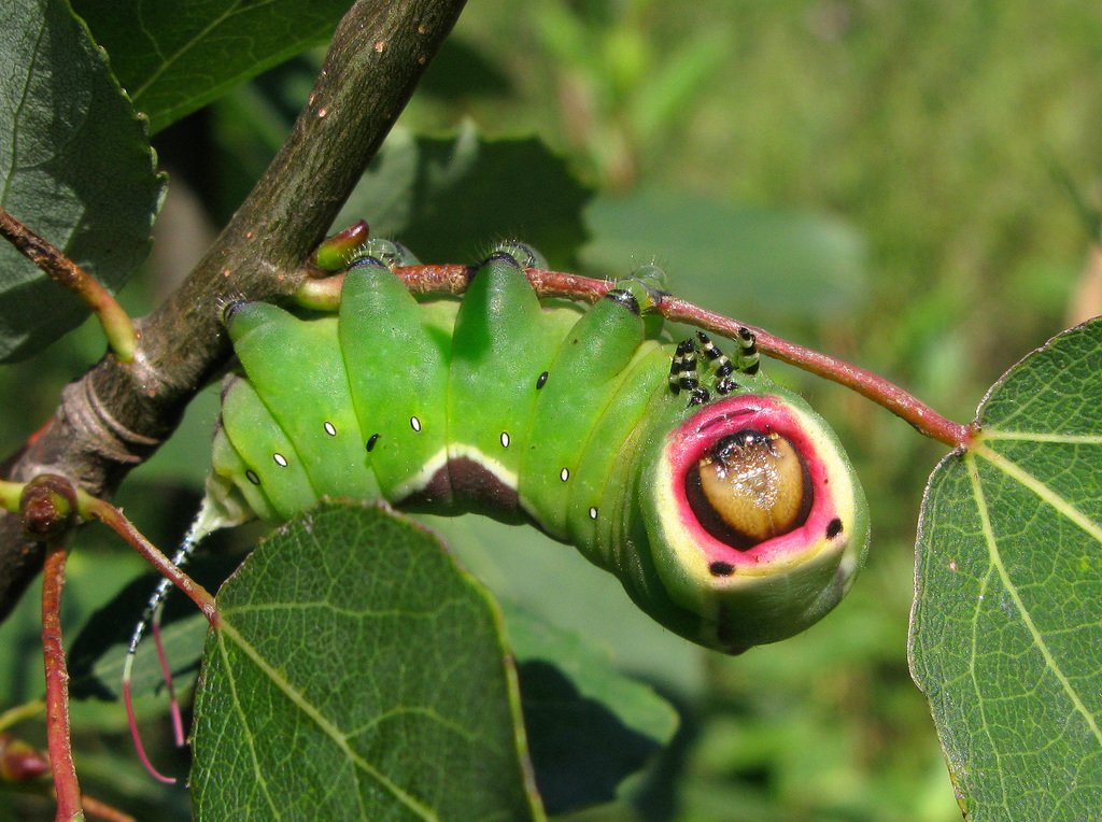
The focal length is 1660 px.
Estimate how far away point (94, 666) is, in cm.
10.3
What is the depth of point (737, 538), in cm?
8.8
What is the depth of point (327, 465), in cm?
9.8
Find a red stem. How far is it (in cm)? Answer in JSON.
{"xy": [678, 314], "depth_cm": 9.1}
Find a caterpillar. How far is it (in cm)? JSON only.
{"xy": [552, 439], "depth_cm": 9.8}
